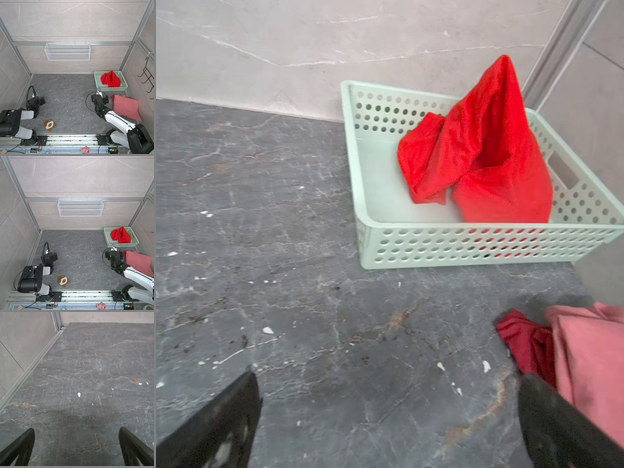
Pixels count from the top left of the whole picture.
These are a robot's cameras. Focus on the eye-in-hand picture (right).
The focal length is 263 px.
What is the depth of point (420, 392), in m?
0.232
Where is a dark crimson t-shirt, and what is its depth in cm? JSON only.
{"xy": [526, 344], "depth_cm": 25.9}
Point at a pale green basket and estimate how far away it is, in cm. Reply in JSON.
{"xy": [478, 247], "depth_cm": 29.4}
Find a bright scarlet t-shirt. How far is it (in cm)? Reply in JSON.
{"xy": [482, 162], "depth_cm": 35.5}
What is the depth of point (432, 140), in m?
0.400
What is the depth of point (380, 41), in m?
0.410
